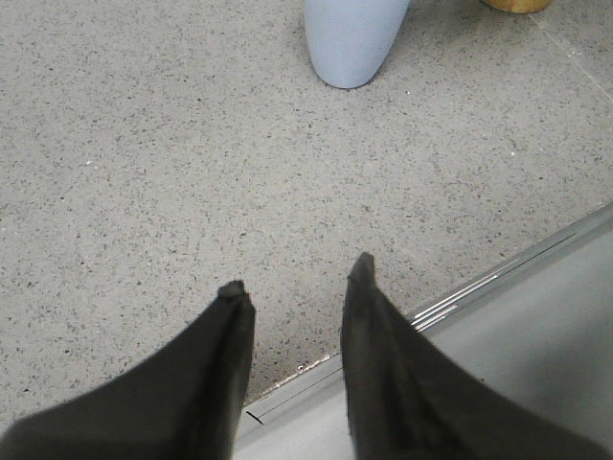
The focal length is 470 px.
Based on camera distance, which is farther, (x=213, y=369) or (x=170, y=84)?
(x=170, y=84)

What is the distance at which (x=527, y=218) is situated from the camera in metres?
0.336

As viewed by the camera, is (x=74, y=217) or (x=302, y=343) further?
(x=74, y=217)

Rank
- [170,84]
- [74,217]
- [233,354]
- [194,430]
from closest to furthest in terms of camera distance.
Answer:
[194,430] < [233,354] < [74,217] < [170,84]

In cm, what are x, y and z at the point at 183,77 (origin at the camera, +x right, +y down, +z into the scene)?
(-10.1, -10.7, 38.3)

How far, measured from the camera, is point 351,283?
0.126 m

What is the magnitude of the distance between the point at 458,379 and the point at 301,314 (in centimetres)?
22.8

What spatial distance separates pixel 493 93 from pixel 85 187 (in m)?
0.323

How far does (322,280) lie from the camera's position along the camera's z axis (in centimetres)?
31.1

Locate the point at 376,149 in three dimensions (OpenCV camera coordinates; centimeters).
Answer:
(5.3, -4.5, 35.8)

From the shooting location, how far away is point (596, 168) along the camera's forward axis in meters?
0.356

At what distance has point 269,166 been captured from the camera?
34.8 centimetres

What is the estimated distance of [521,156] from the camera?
359 mm

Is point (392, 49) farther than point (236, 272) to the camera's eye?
Yes

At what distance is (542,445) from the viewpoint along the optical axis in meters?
0.061

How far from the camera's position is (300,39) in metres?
0.405

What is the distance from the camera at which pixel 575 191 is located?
1.139ft

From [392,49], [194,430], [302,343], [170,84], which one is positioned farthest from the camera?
[392,49]

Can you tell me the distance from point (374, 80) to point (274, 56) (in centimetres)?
8.7

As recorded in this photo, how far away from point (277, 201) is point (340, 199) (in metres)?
0.045

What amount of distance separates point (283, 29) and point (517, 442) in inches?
15.68

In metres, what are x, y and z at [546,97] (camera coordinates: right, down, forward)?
(0.194, -0.091, 0.385)

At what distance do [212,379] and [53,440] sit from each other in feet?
0.091
